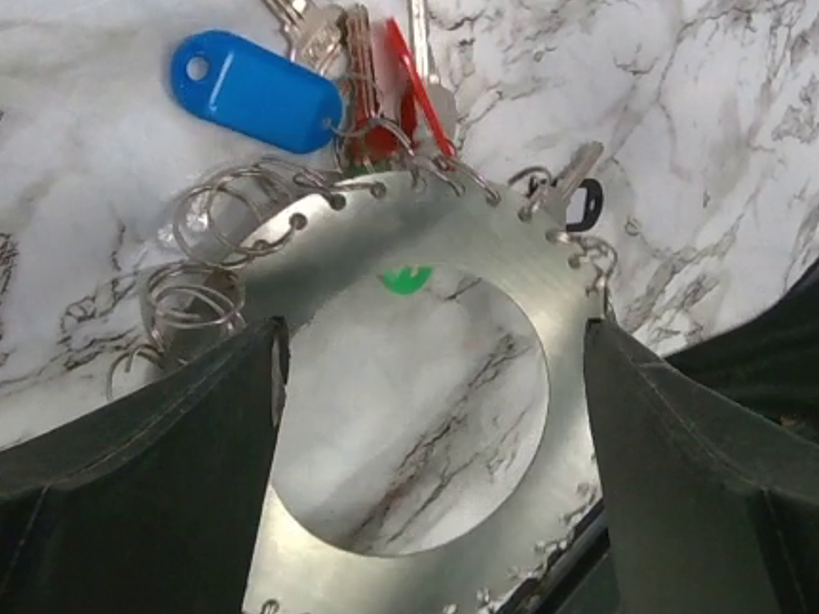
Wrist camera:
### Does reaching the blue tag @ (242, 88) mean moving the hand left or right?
left

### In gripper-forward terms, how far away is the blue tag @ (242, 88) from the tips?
about 2.6 inches

